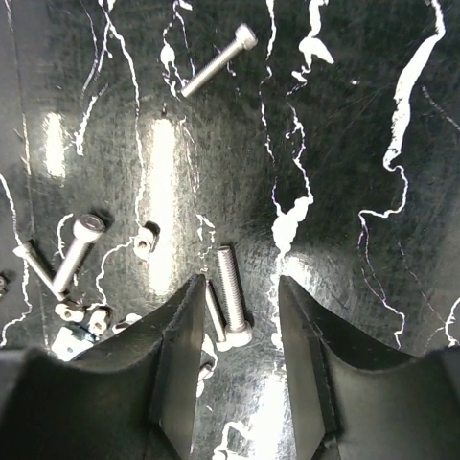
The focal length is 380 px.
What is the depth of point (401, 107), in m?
0.140
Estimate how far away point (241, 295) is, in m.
0.182
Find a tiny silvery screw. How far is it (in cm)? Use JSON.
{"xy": [244, 40], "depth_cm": 13.7}
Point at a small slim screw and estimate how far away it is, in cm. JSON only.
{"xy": [23, 251], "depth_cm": 18.7}
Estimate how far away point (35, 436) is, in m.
0.036
